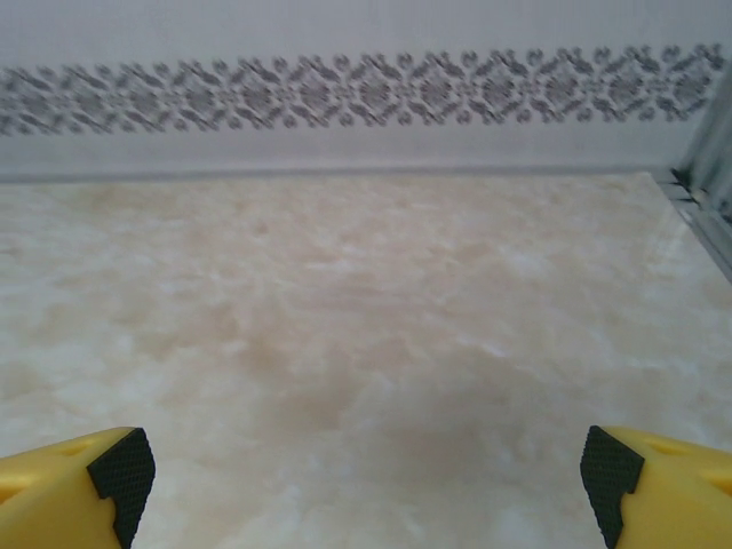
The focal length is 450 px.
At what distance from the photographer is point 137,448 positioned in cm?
8.9

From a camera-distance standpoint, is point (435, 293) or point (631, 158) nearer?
point (435, 293)

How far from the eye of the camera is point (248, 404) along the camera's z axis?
0.917 ft

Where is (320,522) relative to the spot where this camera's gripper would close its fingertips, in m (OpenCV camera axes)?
(-0.024, 0.088, 0.135)

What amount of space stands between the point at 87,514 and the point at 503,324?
0.923 feet

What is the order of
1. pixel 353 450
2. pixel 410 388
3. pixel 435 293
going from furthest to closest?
pixel 435 293 → pixel 410 388 → pixel 353 450

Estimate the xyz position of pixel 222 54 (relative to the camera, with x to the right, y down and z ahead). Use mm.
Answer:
(-136, -213, 423)

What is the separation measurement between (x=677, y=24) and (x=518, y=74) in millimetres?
134

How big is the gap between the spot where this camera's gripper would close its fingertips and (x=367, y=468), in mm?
168

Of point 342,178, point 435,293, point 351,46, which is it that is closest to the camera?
point 435,293

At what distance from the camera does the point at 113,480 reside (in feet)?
0.266

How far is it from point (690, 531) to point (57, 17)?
54.8 cm

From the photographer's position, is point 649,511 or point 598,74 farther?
point 598,74

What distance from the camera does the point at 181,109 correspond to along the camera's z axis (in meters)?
0.463

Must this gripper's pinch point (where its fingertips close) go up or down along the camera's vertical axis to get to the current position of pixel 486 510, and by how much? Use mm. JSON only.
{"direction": "down", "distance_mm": 83}

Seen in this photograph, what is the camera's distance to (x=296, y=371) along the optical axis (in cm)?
29.5

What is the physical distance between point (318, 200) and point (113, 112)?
0.799 ft

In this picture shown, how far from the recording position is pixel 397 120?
1.511 feet

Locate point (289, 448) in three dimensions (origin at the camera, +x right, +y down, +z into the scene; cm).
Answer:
(-4.4, 9.7, 25.7)

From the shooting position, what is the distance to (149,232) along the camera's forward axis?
0.412 m

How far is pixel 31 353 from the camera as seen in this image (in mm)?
316

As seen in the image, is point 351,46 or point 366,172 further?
point 366,172

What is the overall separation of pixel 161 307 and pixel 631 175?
0.450 metres

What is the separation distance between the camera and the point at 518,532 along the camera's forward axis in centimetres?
22.0

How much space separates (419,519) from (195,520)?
0.116 metres

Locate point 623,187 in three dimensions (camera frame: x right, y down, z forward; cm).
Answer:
(24.8, -8.9, 43.0)

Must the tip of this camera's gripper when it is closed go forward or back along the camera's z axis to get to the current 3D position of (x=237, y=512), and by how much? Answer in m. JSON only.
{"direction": "forward", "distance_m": 0.140}
